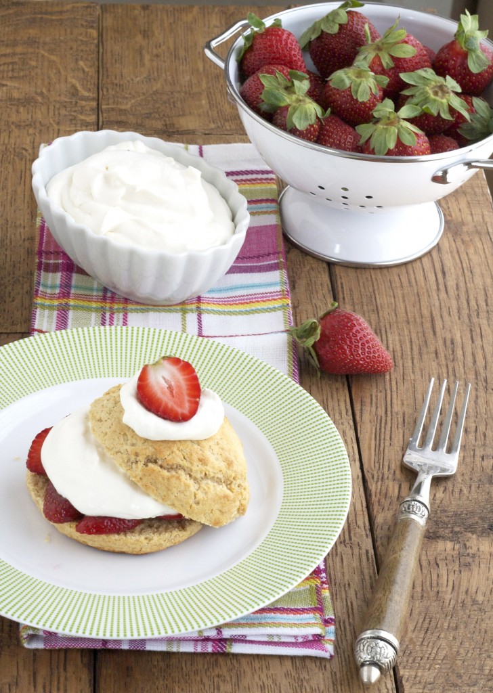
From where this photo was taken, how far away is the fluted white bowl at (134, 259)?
788 millimetres.
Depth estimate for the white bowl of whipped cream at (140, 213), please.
804 millimetres.
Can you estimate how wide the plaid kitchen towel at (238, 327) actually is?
168 millimetres.
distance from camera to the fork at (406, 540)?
686 millimetres.
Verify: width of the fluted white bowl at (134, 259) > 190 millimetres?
No.
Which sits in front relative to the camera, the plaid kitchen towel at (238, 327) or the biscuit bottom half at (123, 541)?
The biscuit bottom half.
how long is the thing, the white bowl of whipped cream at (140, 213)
137 millimetres.
